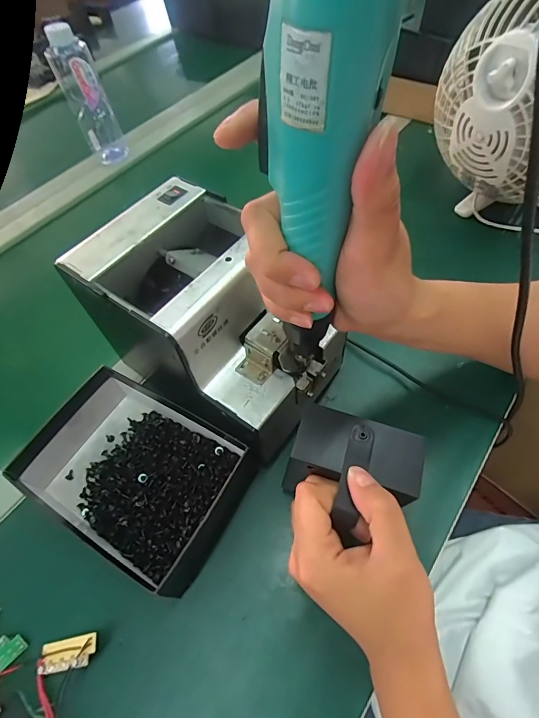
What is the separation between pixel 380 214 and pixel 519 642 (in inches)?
14.25

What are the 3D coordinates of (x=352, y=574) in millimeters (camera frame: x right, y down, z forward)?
(44, 114, 203)

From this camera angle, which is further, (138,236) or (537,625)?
(537,625)

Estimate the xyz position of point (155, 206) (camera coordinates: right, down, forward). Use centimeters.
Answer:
(-9.0, -12.0, 30.3)

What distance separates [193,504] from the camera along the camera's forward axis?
0.299 meters

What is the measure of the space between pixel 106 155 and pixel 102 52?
2.427 ft

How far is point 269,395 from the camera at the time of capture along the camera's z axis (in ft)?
0.914

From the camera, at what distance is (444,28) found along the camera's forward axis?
51.1 centimetres

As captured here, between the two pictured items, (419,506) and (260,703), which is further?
(419,506)

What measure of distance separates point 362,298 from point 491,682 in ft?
1.061

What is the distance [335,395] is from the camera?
36.3cm

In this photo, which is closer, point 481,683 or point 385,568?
point 385,568

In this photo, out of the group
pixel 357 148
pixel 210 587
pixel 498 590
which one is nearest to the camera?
pixel 357 148

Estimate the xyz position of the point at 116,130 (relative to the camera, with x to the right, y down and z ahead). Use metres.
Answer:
(-0.252, -0.378, 0.635)

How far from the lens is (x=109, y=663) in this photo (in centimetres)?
26.3

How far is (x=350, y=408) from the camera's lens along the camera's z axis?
0.359m

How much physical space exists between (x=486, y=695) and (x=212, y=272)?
0.373 metres

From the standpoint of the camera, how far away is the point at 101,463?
339mm

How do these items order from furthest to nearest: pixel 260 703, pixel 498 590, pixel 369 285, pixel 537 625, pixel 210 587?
pixel 498 590 > pixel 537 625 > pixel 210 587 > pixel 260 703 > pixel 369 285

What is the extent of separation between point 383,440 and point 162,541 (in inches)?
6.98

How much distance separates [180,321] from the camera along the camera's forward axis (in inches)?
9.33

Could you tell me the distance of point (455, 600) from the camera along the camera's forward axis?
361mm

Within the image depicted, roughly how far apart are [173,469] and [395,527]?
18.7 centimetres
